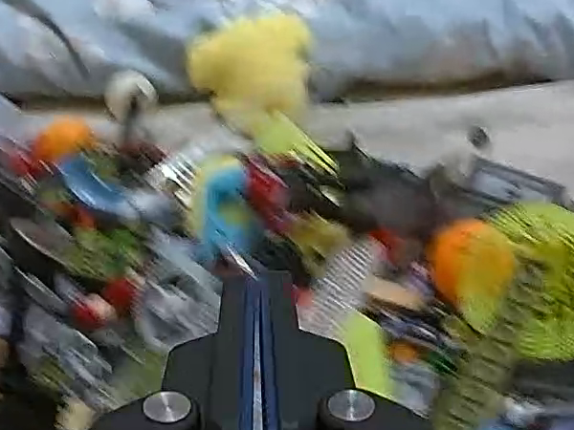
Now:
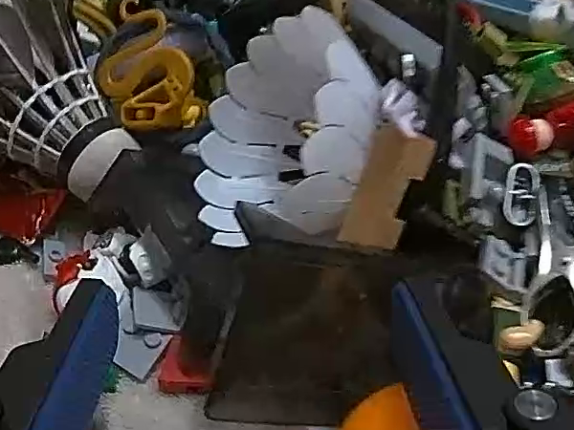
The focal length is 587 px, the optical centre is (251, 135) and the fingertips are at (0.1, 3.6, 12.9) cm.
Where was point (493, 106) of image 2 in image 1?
[63, 298]
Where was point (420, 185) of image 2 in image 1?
[6, 369]
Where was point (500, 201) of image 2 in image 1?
[71, 364]
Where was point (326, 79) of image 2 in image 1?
out of view
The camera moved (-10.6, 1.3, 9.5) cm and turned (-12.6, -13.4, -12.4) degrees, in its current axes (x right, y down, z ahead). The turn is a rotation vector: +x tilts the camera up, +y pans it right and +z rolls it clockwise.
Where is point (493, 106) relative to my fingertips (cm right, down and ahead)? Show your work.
Same point in image 1: (63, 298)
Lens distortion: too large to triangulate
Depth by eye: about 17.5 cm
Right of the camera: about 7.7 cm
Down from the camera: about -0.9 cm
Offset = (right, down, depth) - fingertips = (7.7, -0.9, 17.5) - (0.1, 3.6, 12.9) = (7.6, -4.5, 4.6) cm
If I closed now, would that point be between the fingertips? no
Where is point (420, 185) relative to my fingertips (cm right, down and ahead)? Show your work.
Same point in image 1: (6, 369)
Lens distortion: too large to triangulate
Depth by eye: about 15.1 cm
Right of the camera: about 4.5 cm
Down from the camera: about 1.3 cm
Offset = (right, down, depth) - fingertips = (4.5, 1.3, 15.1) - (0.1, 3.6, 12.9) = (4.4, -2.3, 2.2) cm
If I closed now, would that point be between the fingertips? no
